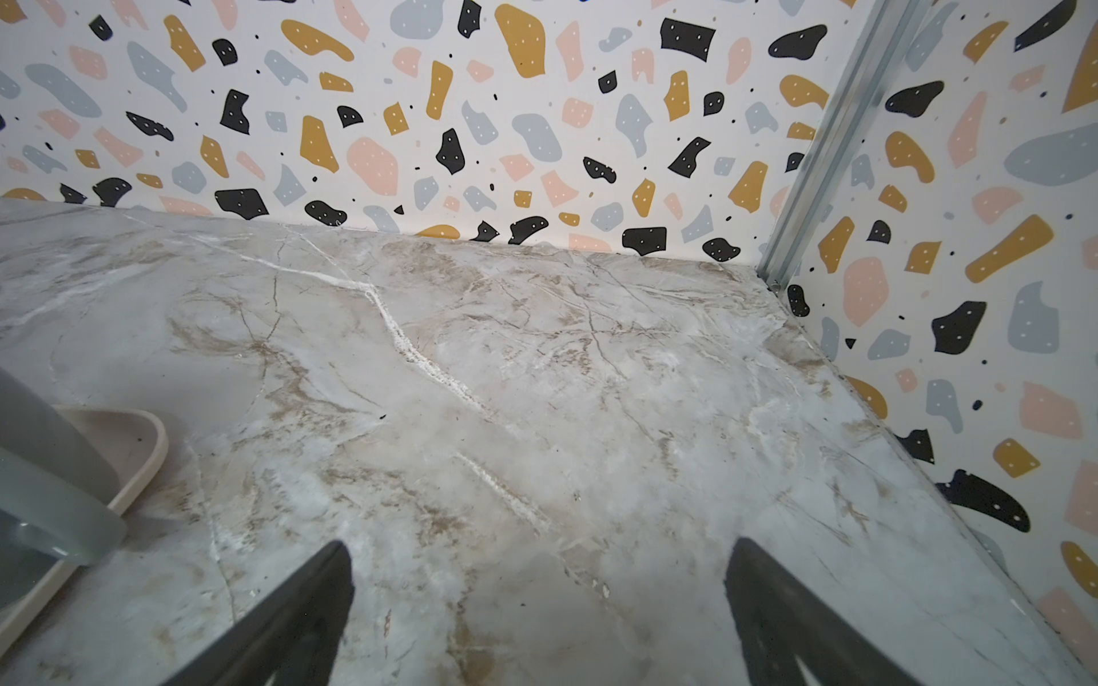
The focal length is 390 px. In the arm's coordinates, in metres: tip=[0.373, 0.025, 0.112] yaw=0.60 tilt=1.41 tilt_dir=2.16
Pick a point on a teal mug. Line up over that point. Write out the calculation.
Teal mug: at (89, 532)
Where the gripper would land: below the picture
Gap right in the picture ≈ -0.177 m
Gap up in the picture ≈ 0.039 m
Picture right, in the arm's axes = (cos(yaw), sin(yaw)) = (cos(0.60), sin(0.60)) = (0.825, 0.565)
Picture up, in the arm's axes = (-sin(yaw), cos(yaw)) = (-0.565, 0.825)
Move = gap right × picture right + gap up × picture up = -0.177 × (0.825, 0.565) + 0.039 × (-0.565, 0.825) = (-0.168, -0.068) m
Target = tip + move = (0.373, 0.025) + (-0.168, -0.068) = (0.205, -0.043) m
Length of the move = √((-0.168)² + (-0.068)²) = 0.181 m
Lined up before moving (within 0.02 m)? 0.181 ≥ 0.02, so no
